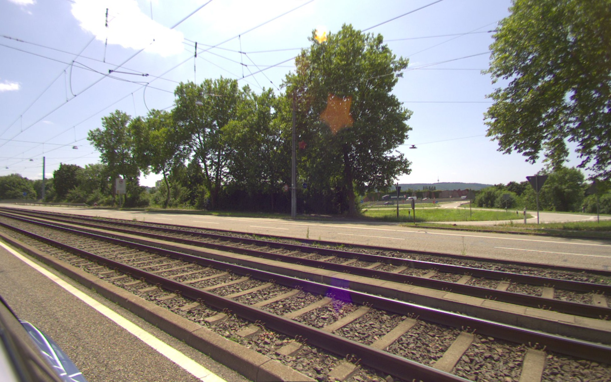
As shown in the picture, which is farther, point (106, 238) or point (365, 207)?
point (365, 207)

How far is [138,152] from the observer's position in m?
50.7

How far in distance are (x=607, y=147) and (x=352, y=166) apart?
1924 cm

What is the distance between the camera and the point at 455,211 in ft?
231

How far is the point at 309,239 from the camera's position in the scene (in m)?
12.5

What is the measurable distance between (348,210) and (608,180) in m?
24.6

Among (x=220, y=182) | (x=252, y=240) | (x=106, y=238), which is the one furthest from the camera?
(x=220, y=182)

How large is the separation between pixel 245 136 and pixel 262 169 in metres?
4.13

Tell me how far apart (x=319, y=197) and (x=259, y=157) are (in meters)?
8.40

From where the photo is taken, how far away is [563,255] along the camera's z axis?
8.90 meters

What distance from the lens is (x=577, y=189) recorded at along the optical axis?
5426 cm

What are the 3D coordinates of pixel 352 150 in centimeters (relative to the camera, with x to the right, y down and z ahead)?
(527, -394, 3238)

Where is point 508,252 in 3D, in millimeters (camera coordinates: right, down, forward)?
(6041, 1778, 9238)

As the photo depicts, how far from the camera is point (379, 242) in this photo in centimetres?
1156

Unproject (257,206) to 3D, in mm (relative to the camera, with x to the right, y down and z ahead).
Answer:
(-5752, 2140, 41967)

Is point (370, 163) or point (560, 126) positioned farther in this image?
point (370, 163)

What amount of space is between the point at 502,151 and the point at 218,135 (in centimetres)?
3301

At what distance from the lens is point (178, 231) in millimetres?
15426

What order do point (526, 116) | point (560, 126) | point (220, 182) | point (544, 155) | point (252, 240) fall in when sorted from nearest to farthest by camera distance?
point (252, 240), point (526, 116), point (560, 126), point (544, 155), point (220, 182)

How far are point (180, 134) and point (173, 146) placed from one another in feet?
16.6

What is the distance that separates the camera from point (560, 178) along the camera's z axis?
56.2 meters

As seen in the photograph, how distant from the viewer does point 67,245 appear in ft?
37.7

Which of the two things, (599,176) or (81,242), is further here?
(599,176)
